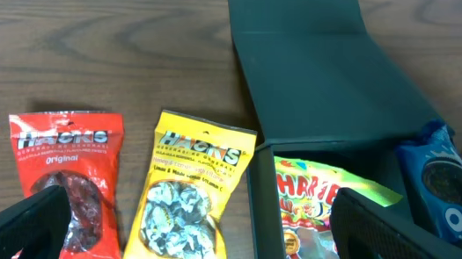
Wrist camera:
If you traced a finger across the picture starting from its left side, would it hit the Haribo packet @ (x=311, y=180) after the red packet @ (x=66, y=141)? yes
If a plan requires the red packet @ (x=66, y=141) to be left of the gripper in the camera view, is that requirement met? yes
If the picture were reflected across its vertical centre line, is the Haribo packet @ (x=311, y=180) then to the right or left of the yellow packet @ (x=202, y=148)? left
